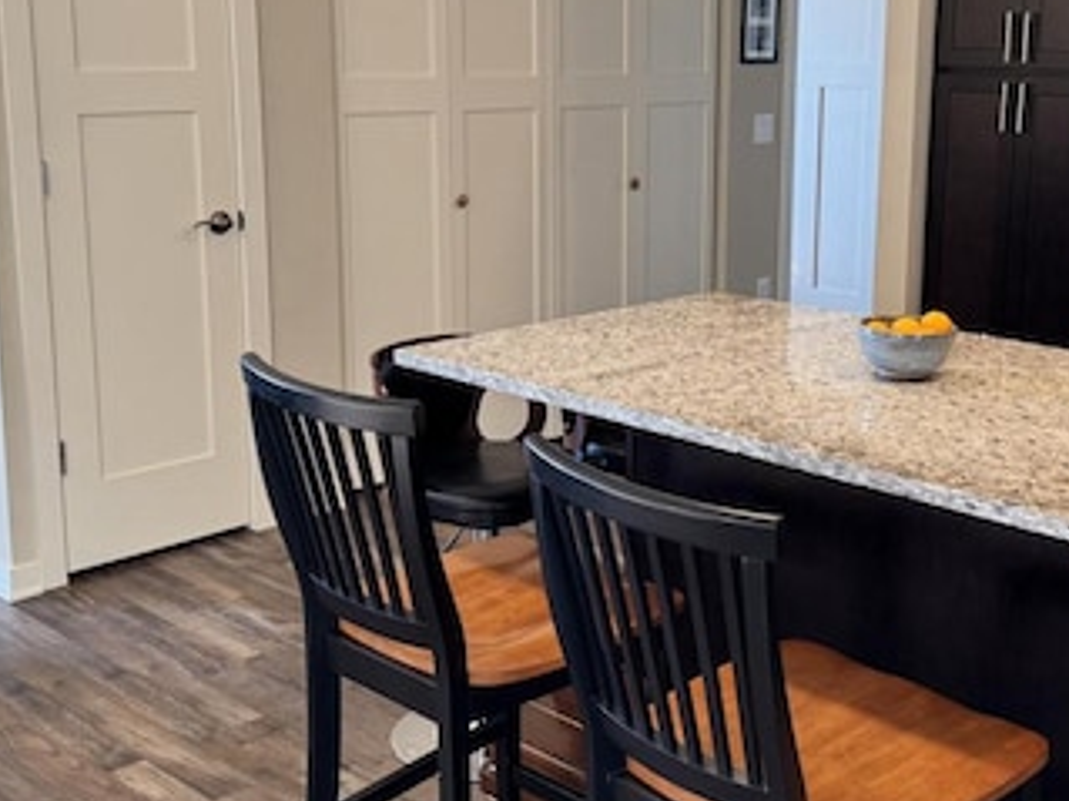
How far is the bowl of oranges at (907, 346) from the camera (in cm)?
236.3
